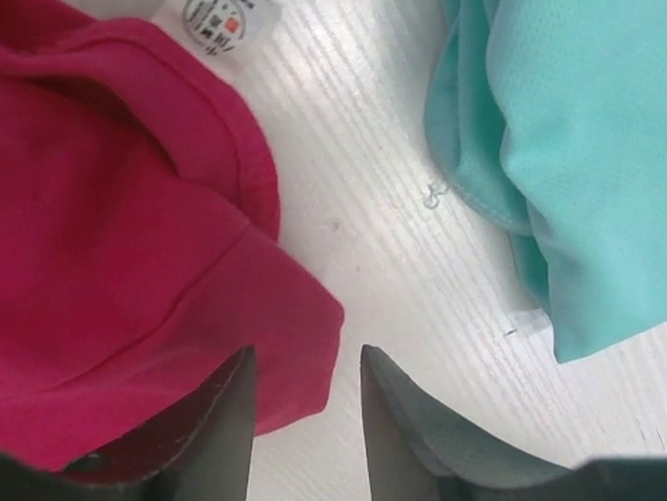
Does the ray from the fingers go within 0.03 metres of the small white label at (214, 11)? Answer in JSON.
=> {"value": false}
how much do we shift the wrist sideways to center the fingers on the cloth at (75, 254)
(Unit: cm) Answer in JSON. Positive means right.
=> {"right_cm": -6}
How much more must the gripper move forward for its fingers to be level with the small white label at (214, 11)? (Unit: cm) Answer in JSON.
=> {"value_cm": 7}
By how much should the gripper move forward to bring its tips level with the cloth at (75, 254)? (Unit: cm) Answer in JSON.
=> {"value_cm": 2}
